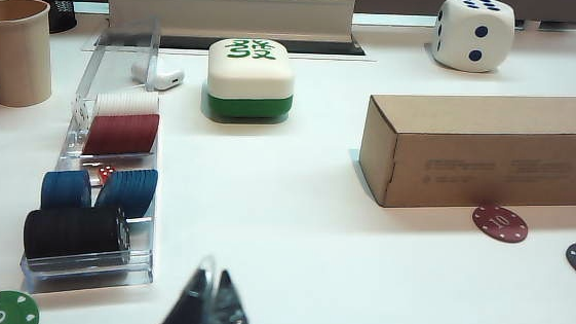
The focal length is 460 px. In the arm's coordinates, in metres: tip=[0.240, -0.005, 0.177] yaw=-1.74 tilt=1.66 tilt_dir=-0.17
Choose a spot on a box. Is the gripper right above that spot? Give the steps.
Box: pixel (433, 149)
Spot straight below the gripper: below the picture
Error right in the picture ~ 0.140 m
Error up in the picture ~ 0.231 m
Picture right, in the arm's axes = (cos(yaw), sin(yaw)) = (cos(-1.74), sin(-1.74)) = (-0.168, -0.986)
Picture up, in the arm's axes = (-sin(yaw), cos(yaw)) = (0.986, -0.168)
Move = error right * picture right + error up * picture up = 0.140 * (-0.168, -0.986) + 0.231 * (0.986, -0.168) = (0.204, -0.177) m
Goal = tip + move = (0.240, -0.005) + (0.204, -0.177) = (0.444, -0.182) m
Distance to move = sqrt(0.204**2 + (-0.177)**2) = 0.270 m
Lined up (within 0.02 m)? 0.270 >= 0.02, so no
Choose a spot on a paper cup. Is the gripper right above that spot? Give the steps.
Paper cup: pixel (11, 26)
Spot straight below the gripper: below the picture
Error right in the picture ~ -0.218 m
Error up in the picture ~ 0.351 m
Picture right, in the arm's axes = (cos(yaw), sin(yaw)) = (cos(-1.74), sin(-1.74)) = (-0.168, -0.986)
Picture up, in the arm's axes = (-sin(yaw), cos(yaw)) = (0.986, -0.168)
Move = error right * picture right + error up * picture up = -0.218 * (-0.168, -0.986) + 0.351 * (0.986, -0.168) = (0.383, 0.156) m
Goal = tip + move = (0.240, -0.005) + (0.383, 0.156) = (0.623, 0.151) m
Distance to move = sqrt(0.383**2 + 0.156**2) = 0.414 m
Lined up (within 0.02 m)? 0.414 >= 0.02, so no
